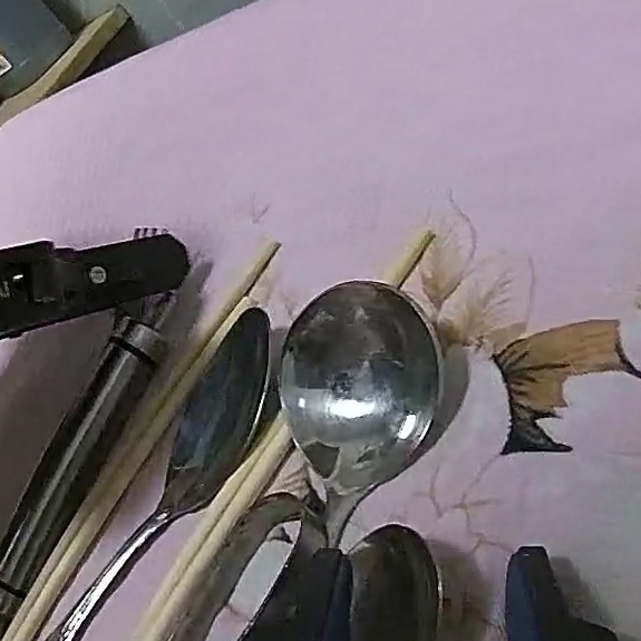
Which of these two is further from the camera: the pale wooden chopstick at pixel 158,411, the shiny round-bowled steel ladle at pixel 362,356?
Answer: the pale wooden chopstick
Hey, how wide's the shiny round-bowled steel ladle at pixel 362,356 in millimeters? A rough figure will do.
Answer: 35 mm
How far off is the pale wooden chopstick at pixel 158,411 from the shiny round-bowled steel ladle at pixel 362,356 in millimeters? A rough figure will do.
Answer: 81 mm
